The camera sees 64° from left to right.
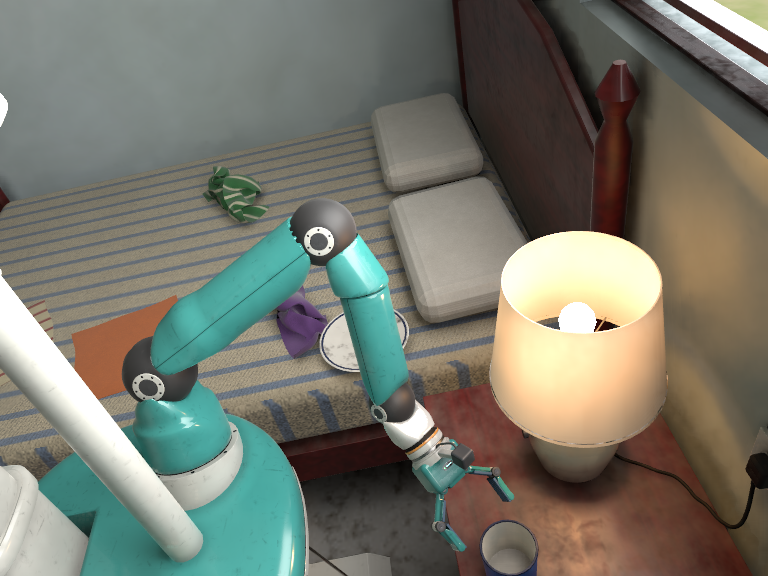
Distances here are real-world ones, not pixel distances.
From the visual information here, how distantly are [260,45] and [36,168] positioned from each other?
1.04 metres

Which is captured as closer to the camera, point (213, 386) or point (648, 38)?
point (648, 38)

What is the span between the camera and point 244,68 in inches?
90.33

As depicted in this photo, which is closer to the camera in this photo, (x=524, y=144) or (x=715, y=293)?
(x=715, y=293)

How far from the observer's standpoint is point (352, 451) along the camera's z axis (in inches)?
61.31

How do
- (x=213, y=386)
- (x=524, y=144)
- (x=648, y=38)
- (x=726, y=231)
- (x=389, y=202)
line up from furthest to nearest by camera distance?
(x=389, y=202), (x=524, y=144), (x=213, y=386), (x=648, y=38), (x=726, y=231)

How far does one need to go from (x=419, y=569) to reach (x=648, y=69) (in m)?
1.28

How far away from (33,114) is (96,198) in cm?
39.4

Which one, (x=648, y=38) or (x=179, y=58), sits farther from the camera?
(x=179, y=58)

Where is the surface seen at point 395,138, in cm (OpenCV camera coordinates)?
(3.8, -49.4, 203.8)

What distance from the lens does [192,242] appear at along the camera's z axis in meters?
1.97

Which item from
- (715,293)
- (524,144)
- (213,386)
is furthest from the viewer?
(524,144)

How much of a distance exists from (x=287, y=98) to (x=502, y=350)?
180.6 centimetres

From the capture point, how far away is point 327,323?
61.99 inches

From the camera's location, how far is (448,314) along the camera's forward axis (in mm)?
1460

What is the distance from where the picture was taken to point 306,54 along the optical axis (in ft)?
7.50

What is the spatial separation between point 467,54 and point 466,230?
0.90m

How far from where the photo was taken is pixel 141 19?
2.15 meters

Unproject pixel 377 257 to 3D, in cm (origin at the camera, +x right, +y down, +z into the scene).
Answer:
(-1.8, -8.6, 174.6)

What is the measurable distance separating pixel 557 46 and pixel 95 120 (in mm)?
1821

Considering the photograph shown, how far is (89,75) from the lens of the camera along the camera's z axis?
7.371 ft

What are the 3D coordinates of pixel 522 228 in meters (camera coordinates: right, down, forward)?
(0.393, -0.169, 1.747)

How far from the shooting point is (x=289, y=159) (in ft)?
7.45
